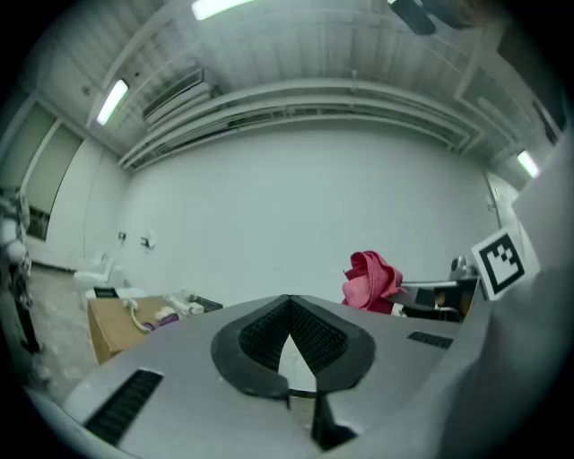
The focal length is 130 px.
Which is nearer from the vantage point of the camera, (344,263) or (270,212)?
(344,263)

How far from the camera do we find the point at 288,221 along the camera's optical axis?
1.036 metres

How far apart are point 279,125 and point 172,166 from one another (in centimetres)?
172.6

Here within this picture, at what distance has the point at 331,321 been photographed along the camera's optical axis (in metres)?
0.066

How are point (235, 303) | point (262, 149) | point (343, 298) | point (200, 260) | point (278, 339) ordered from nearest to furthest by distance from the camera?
point (278, 339) < point (343, 298) < point (235, 303) < point (200, 260) < point (262, 149)

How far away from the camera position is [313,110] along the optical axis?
1.163 meters

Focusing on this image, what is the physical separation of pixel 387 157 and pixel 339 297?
1298 mm

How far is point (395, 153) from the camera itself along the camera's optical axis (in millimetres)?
1016

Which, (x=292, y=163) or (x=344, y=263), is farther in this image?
(x=292, y=163)

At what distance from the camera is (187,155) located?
62.99 inches

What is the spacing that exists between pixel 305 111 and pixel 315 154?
577 mm

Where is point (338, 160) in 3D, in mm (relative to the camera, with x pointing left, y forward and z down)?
(-459, 1099, -610)

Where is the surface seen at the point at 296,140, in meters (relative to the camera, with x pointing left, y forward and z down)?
(-0.094, 1.252, -0.916)

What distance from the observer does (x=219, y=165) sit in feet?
4.484

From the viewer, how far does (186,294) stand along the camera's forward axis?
0.910 metres

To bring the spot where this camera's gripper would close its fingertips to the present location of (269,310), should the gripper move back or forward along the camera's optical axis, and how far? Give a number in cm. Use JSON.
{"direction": "back", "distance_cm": 3.0}

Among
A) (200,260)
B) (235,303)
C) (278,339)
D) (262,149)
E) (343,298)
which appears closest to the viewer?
(278,339)

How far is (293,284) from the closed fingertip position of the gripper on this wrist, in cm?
86.3

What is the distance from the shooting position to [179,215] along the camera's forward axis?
1295 millimetres

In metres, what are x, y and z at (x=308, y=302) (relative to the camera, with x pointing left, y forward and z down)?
(-0.015, 0.092, 0.055)

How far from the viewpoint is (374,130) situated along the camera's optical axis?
3.695 feet

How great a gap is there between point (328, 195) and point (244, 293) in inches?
39.40

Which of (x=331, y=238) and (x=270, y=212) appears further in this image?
(x=270, y=212)

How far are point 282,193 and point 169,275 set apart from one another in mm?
1423

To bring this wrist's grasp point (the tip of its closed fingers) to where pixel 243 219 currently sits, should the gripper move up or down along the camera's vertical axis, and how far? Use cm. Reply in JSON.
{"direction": "up", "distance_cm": 13.5}

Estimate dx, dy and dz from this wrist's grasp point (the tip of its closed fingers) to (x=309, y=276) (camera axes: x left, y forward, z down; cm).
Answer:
(-14.8, 79.0, 27.8)
